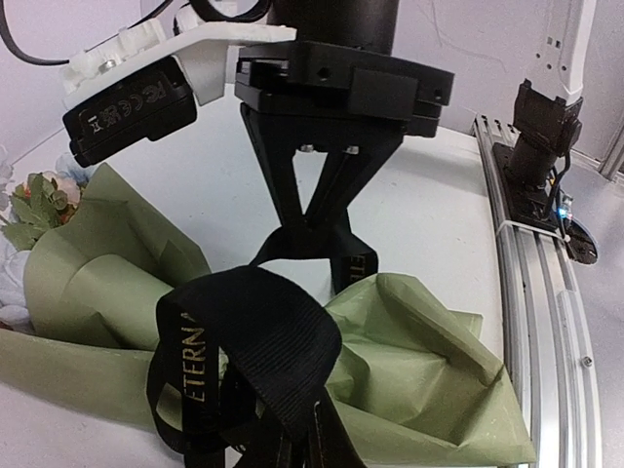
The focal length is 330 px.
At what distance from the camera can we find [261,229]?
0.32 m

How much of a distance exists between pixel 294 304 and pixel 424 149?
1.474 feet

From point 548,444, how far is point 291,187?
10.06 inches

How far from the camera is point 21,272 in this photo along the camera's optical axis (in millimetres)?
153

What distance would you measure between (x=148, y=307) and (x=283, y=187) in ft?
0.34

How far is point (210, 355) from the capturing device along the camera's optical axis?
11.4cm

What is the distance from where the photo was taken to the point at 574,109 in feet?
0.91

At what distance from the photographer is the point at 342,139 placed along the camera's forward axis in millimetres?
134

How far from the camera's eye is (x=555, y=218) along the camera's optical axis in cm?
33.9

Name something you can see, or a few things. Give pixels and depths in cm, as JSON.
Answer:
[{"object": "rail", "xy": [531, 292], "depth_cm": 26.6}]

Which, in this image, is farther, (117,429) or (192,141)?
(192,141)

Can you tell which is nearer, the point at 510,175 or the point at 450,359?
the point at 450,359

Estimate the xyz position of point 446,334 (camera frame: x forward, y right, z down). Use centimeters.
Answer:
(17.2, 8.2, 6.1)

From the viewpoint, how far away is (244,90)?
138 millimetres

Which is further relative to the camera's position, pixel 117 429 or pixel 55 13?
pixel 55 13

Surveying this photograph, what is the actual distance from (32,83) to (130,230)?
0.47 m

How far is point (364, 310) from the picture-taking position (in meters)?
0.21

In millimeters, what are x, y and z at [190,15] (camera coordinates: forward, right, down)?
(103, -43, -81)
